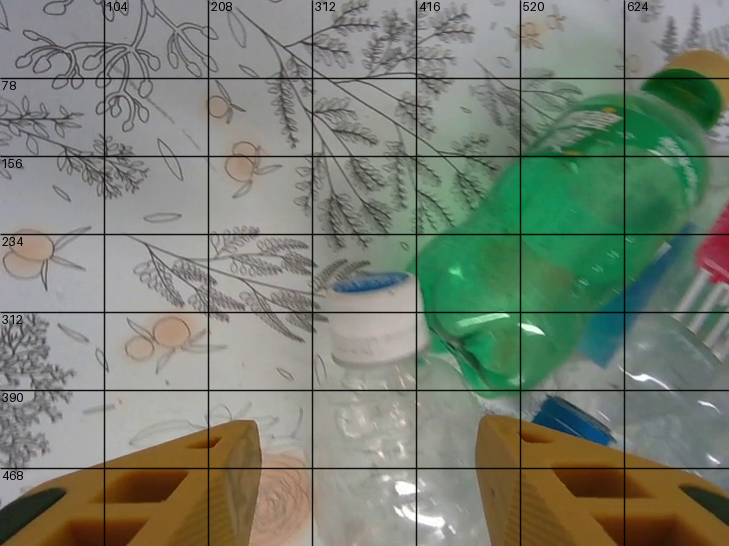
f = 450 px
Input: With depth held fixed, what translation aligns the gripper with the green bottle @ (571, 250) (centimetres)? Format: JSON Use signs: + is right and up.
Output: {"right_cm": 6.4, "up_cm": 1.7}
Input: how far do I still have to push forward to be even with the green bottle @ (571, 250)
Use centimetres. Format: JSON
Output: {"result_cm": 6.2}
